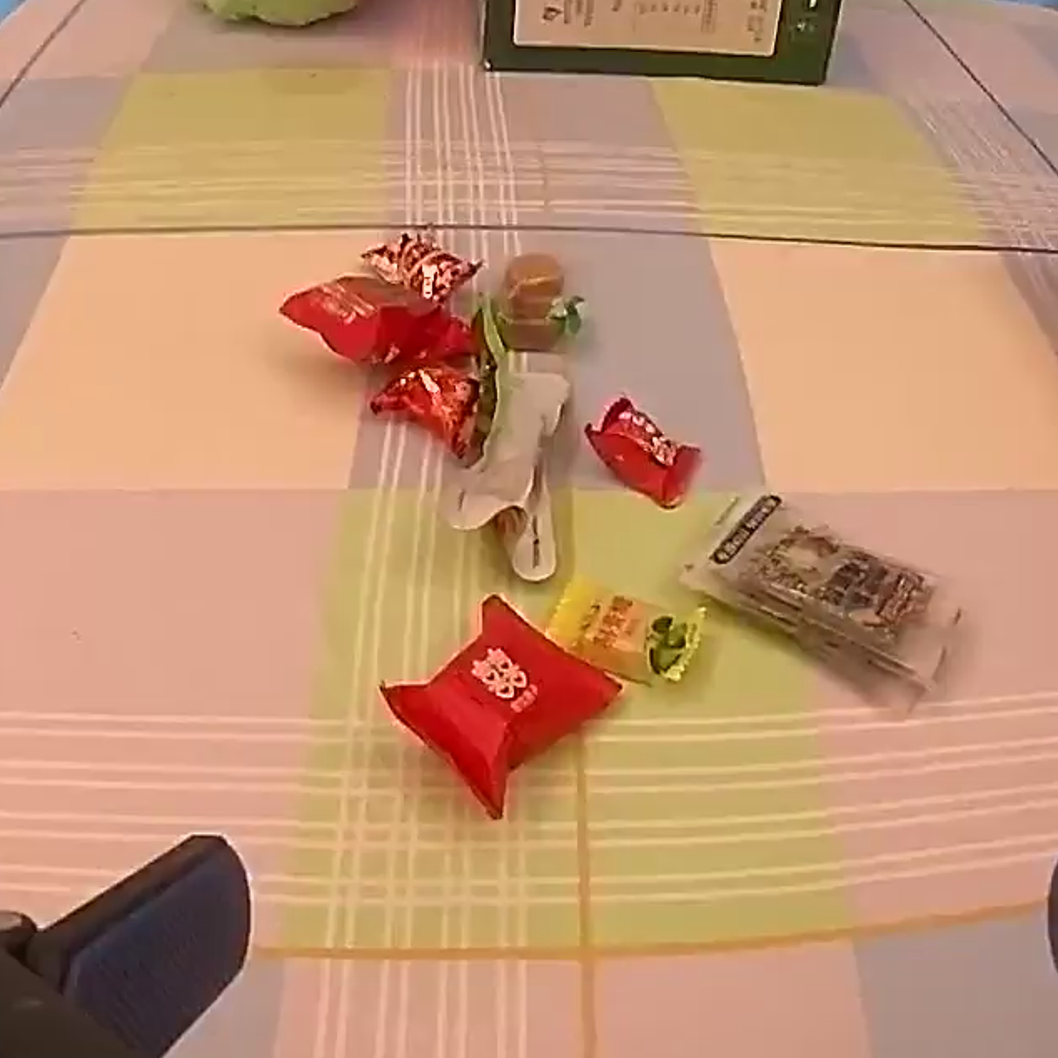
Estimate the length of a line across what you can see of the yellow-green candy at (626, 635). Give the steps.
Physical size ≈ 4.7 cm
Opposite edges: (547, 613), (695, 655)
Apparent size = √((695 - 547)² + (655 - 613)²) = 154 px
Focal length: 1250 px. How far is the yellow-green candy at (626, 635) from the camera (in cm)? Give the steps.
Depth = focal length × physical size / apparent size = 1250 × 4.7 / 154 = 38.1 cm
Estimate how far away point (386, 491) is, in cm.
42.6
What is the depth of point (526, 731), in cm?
34.2
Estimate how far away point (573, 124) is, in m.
0.63
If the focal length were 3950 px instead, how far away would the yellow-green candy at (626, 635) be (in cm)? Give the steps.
Depth = focal length × physical size / apparent size = 3950 × 4.7 / 154 = 120.6 cm
